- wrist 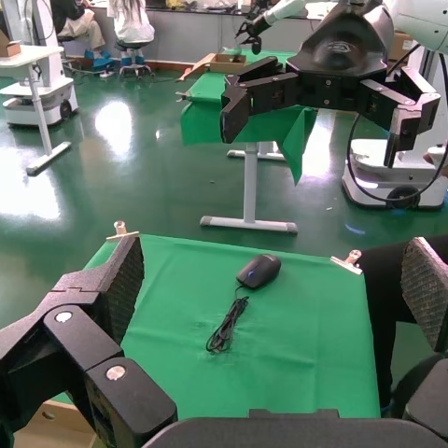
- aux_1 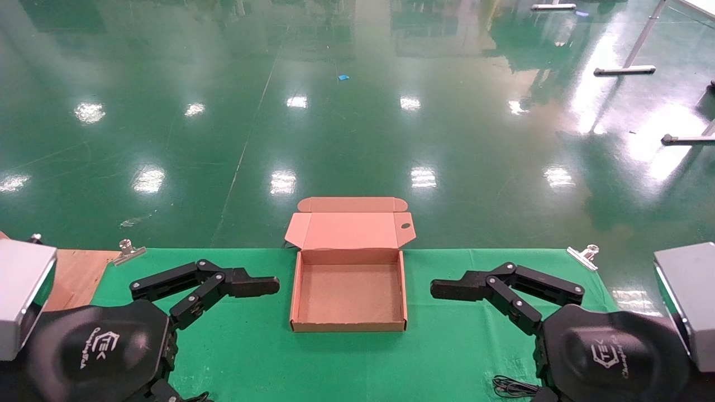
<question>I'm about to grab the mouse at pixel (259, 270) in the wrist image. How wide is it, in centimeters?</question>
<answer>Approx. 6.2 cm.</answer>
